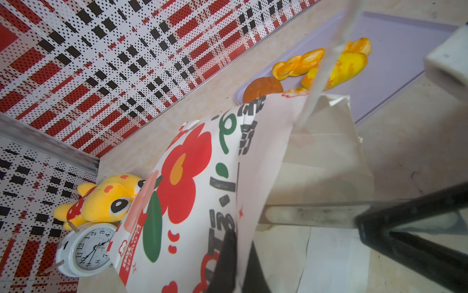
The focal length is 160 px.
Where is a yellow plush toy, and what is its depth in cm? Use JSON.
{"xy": [103, 205], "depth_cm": 31.7}
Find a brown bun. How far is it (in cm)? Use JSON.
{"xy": [265, 86], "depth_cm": 35.0}
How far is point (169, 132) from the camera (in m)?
0.486
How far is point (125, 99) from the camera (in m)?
0.531
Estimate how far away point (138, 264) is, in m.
0.137
